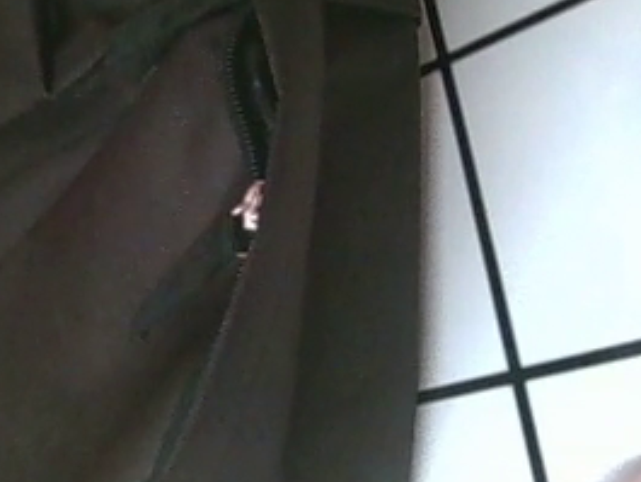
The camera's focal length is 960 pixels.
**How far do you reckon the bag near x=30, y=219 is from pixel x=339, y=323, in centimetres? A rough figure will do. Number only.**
11

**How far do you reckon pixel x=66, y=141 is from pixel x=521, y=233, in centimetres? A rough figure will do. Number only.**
14

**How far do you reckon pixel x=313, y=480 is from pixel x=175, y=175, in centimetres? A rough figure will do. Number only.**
9

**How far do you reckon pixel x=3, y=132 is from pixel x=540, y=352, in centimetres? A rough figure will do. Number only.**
18

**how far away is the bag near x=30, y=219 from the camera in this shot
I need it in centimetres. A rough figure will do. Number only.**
29

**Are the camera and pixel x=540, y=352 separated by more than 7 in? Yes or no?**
Yes

